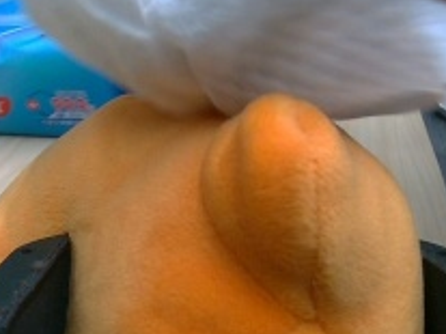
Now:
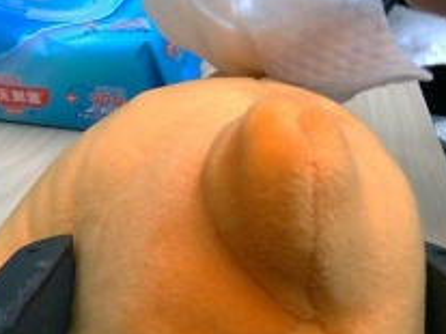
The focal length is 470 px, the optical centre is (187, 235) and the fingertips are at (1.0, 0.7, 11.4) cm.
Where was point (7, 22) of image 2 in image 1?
out of view
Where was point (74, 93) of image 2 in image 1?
[34, 100]
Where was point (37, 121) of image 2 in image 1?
[2, 131]
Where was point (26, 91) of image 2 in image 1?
out of view
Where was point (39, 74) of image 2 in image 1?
out of view
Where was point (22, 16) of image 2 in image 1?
out of view
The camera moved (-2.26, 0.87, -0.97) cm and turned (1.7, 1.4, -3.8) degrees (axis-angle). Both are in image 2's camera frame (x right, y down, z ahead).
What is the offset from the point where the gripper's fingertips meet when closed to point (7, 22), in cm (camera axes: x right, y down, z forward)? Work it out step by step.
Same point in image 1: out of view, so can't triangulate
Depth ≈ 27.5 cm
Right of the camera ≈ -10.6 cm
Down from the camera ≈ -12.6 cm
From the fingertips = (right, down, depth) − fingertips = (-10.6, -12.6, 27.5) − (1.0, 0.7, 11.4) = (-11.6, -13.3, 16.1) cm
Between the fingers? no
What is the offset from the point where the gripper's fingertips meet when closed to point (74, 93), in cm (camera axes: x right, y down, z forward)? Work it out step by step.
Same point in image 1: (34, 100)
Lens distortion: small
Without the rotation = (34, 100) rotated by (-1.7, -1.4, 3.8) degrees = (31, 104)
Parallax in x = 31 − 74 = -43 px
Pixels from centre = 31 − 187 = -156 px
Depth = (focal length × move right − pixels from centre × move ahead) / parallax = (470 × (-2.26) − (-156) × (-0.97)) / (-43) = (-1062.2 − 151.32) / (-43) = -1213.52 / (-43) = 28.2 cm
Right of the camera = (x − centre x) × depth / focal length = (74 − 187) × 28.2 / 470 = -6.8 cm
Down from the camera = (y − centre y) × depth / focal length = (93 − 235) × 28.2 / 470 = -8.5 cm
From the fingertips = (right, down, depth) − fingertips = (-6.8, -8.5, 28.2) − (1.0, 0.7, 11.4) = (-7.8, -9.2, 16.8) cm
Between the fingers? no
